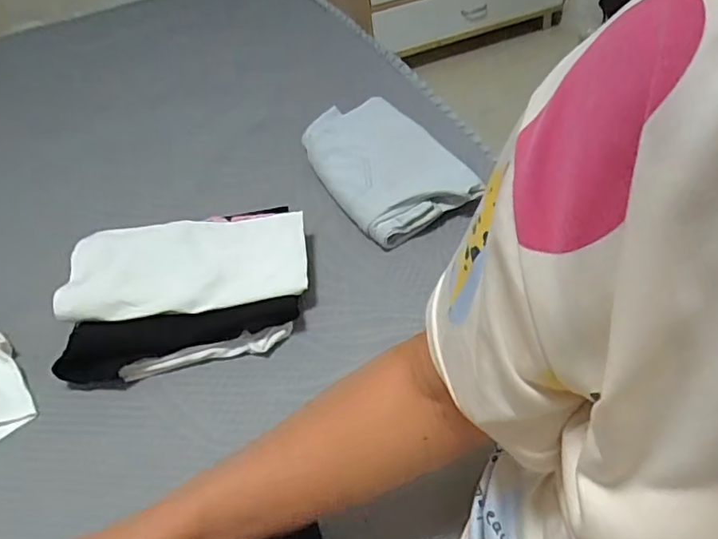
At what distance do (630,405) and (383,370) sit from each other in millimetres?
222

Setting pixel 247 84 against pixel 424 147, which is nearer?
pixel 424 147

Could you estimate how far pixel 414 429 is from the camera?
39.1 centimetres

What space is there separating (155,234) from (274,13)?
667 millimetres

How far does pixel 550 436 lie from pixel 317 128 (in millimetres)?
657

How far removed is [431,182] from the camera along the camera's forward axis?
2.395ft

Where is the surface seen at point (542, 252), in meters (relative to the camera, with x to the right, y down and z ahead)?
(0.074, -0.007, 0.221)

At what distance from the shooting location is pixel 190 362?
0.65 metres

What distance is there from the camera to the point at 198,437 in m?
0.60

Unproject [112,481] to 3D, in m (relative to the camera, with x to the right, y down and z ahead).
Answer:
(-0.245, 0.210, 0.586)

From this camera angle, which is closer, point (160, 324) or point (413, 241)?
point (160, 324)

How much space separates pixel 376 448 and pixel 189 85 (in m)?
0.98

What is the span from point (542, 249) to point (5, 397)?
643 mm

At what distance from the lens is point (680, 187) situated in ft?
0.56

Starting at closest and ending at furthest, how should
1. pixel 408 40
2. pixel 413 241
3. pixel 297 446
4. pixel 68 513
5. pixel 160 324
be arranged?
pixel 297 446 < pixel 68 513 < pixel 160 324 < pixel 413 241 < pixel 408 40

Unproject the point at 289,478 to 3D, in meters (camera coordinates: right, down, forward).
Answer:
(-0.047, 0.143, 0.396)

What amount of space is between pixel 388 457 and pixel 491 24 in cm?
194.1

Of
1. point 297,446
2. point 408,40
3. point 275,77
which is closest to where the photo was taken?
point 297,446

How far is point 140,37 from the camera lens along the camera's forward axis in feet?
3.86

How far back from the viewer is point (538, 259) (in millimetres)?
222

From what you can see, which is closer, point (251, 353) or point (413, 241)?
point (251, 353)

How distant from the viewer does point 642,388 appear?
8.09 inches

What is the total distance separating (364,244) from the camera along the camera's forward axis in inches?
29.27
